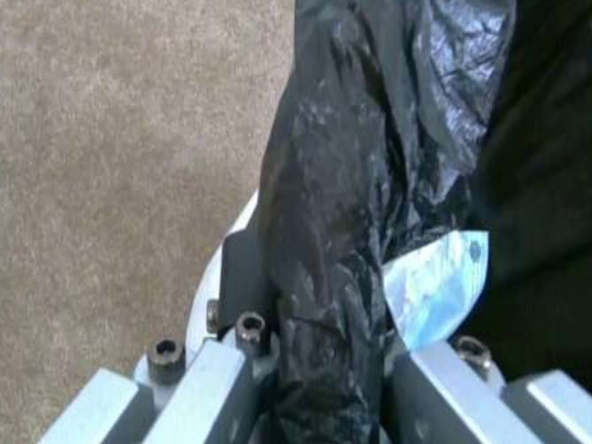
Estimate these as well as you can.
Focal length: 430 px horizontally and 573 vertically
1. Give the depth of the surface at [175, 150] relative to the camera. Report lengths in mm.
462 millimetres
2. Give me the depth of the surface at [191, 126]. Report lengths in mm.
478 millimetres
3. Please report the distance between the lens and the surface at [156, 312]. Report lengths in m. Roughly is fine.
0.41 metres
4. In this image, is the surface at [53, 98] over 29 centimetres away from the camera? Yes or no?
Yes
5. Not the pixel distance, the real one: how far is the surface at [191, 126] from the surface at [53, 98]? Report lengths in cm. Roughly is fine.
14 centimetres
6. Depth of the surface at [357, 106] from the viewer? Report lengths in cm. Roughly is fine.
10 centimetres
